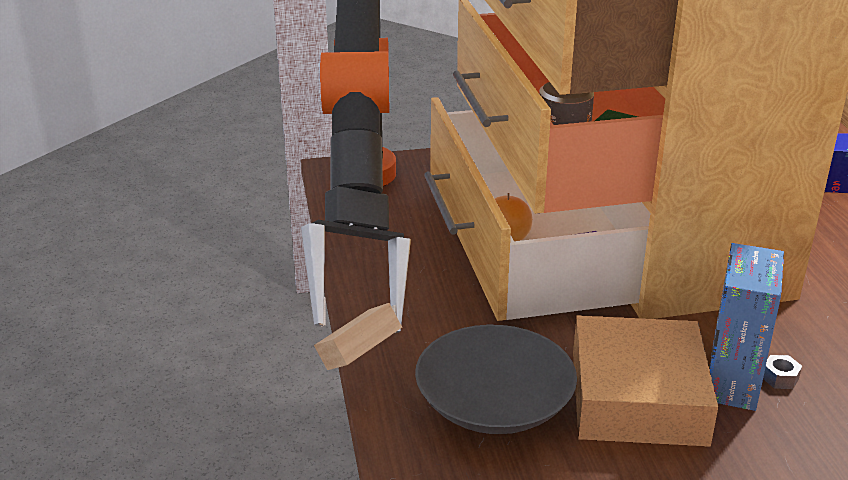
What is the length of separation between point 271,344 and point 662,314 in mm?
1558

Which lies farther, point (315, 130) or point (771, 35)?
point (315, 130)

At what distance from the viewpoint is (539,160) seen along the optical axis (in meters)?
1.220

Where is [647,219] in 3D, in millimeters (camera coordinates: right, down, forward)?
(300, -27, 1400)

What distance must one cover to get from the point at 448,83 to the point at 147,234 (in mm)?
1497

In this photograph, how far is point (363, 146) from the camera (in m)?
1.223

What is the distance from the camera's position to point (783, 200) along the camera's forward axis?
130.3cm

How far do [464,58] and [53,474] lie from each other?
143.7cm

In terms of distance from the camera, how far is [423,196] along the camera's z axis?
1.635 m

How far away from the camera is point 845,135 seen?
1.650m

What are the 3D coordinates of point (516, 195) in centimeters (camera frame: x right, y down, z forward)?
(14.2, -6.8, 160.6)

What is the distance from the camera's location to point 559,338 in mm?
1323

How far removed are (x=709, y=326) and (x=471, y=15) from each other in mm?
531

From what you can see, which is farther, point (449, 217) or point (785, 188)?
point (449, 217)

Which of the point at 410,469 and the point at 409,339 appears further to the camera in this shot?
the point at 409,339

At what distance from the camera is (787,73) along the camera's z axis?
1207 mm

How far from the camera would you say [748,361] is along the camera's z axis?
46.21 inches
